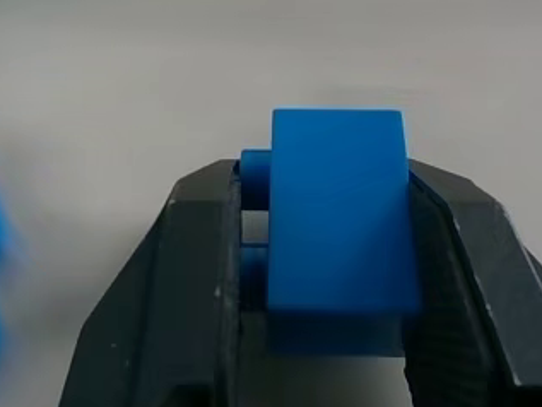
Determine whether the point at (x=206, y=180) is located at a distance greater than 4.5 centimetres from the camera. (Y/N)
Y
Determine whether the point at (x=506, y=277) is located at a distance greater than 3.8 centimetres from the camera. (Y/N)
Y
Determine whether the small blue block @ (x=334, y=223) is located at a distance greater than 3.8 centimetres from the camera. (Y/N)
Y
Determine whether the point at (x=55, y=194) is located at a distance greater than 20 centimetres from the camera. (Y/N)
N
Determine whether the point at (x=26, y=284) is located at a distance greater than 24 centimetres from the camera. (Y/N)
N
